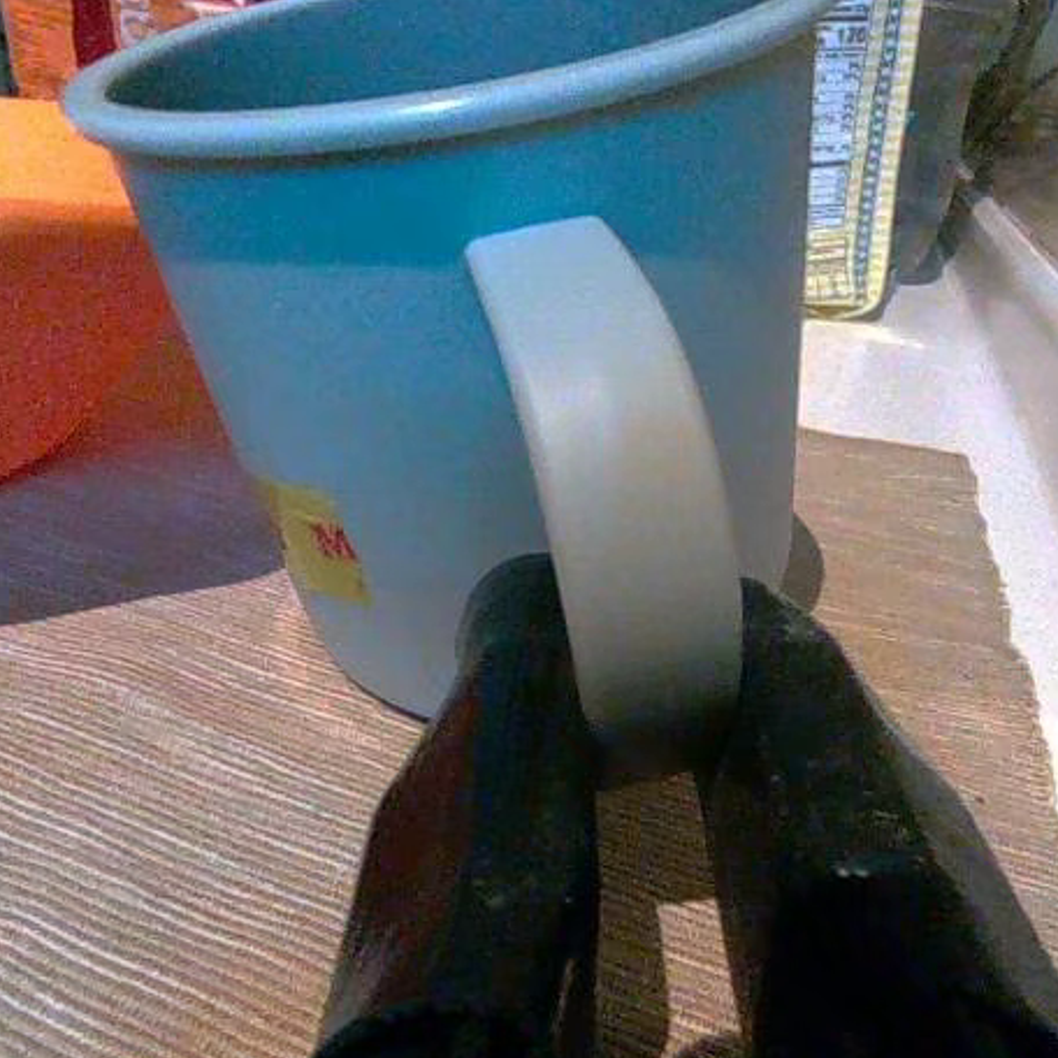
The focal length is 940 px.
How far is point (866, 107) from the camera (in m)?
0.33
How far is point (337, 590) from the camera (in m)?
0.12
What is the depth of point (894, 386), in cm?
29.1
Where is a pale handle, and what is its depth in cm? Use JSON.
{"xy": [613, 527], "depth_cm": 6.5}
